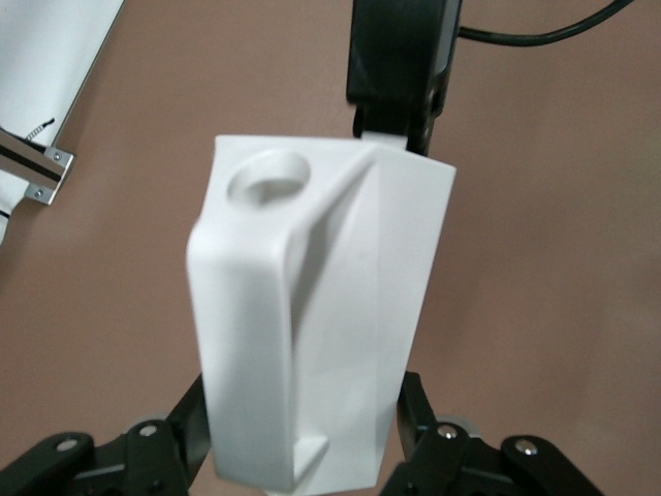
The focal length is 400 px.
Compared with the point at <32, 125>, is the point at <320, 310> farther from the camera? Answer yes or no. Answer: no
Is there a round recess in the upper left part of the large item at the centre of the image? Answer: Yes, there is.
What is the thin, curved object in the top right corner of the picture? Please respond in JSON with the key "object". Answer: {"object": "black cable"}
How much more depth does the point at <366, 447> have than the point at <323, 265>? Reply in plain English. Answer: The range offset of the point at <366, 447> beyond the point at <323, 265> is 0.025 m.
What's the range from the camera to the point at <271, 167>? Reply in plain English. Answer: The camera is separated from the point at <271, 167> by 0.138 m.
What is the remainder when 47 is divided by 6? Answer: The remainder is 5.
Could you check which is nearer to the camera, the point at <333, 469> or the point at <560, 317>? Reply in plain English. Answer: Of the point at <560, 317> and the point at <333, 469>, the one nearer the lens is the point at <333, 469>.
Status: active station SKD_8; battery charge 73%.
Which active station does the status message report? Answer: SKD_8
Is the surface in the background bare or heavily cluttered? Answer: Mostly bare
